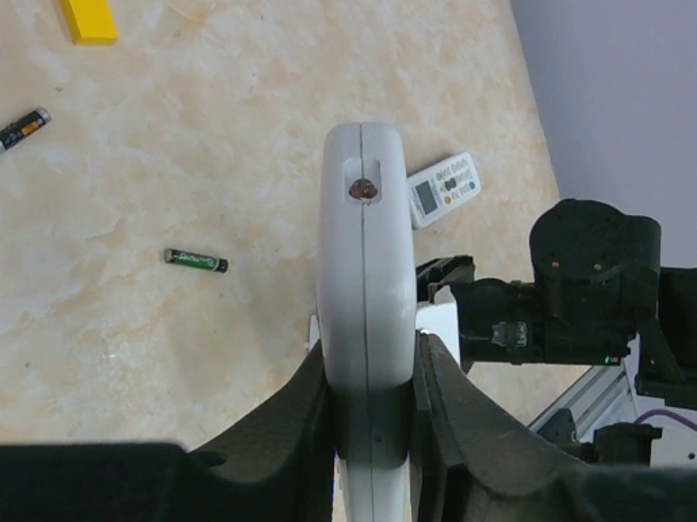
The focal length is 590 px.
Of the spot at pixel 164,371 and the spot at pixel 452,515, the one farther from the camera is the spot at pixel 164,371.
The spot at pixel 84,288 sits thirty-five centimetres from the camera.
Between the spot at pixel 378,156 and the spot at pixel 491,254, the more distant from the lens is the spot at pixel 491,254.
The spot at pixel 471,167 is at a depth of sixty-three centimetres.
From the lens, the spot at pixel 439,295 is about thirty-seven centimetres away.
